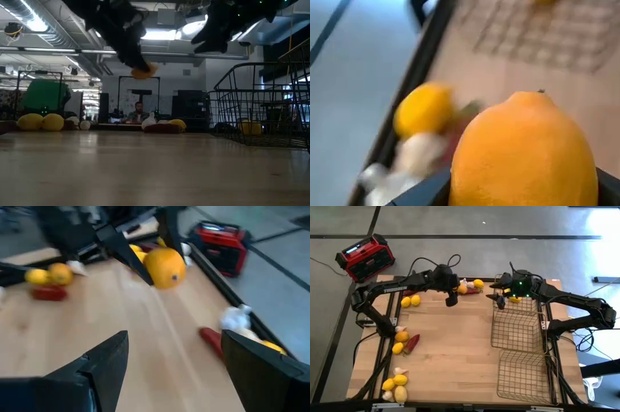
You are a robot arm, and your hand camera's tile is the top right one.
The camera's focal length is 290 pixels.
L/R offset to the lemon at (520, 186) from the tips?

Left by 0.004m.

